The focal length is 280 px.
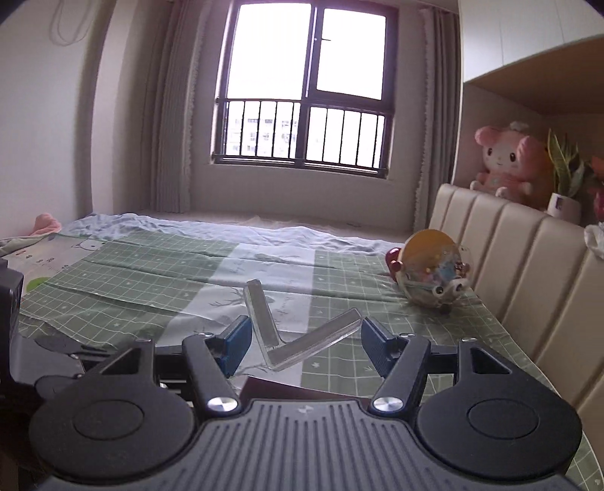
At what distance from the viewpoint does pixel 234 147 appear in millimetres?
2079

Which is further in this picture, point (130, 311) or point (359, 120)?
point (359, 120)

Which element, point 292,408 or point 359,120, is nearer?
point 292,408

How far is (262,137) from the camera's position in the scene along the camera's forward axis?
2050 millimetres

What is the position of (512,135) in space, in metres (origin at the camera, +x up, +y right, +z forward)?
(0.530, 0.919, 0.920)

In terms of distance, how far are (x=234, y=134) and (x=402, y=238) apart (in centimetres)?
150.5

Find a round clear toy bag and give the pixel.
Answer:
(434, 272)

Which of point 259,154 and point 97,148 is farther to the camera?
point 259,154

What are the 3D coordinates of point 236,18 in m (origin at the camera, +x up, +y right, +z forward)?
(2.003, -0.596, 1.709)

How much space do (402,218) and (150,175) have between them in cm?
208.1

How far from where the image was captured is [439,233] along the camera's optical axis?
76.2cm

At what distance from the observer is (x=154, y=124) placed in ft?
6.08

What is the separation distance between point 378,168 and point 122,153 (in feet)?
6.52

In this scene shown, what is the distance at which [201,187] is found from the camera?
6.938 feet

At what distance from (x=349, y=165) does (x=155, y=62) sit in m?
1.86

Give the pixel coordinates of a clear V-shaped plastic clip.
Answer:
(298, 340)

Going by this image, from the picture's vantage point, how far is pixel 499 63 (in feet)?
2.35

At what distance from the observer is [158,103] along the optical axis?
5.899ft

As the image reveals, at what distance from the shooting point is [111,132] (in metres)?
1.44
